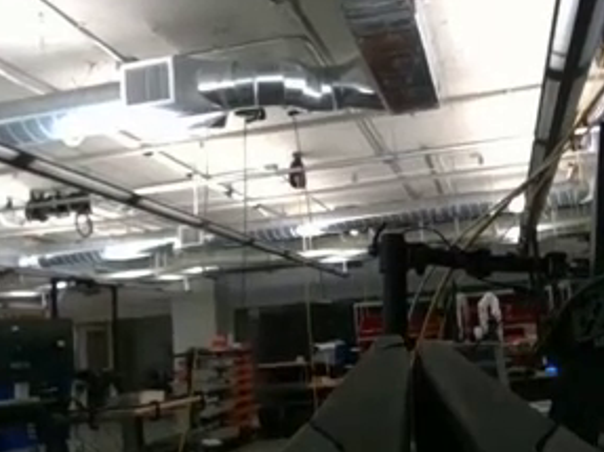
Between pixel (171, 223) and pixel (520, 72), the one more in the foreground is pixel (520, 72).
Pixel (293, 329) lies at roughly 5.53 metres from the camera.
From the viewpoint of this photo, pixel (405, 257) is 1.35 metres away.
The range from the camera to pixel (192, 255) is 5.83 metres.
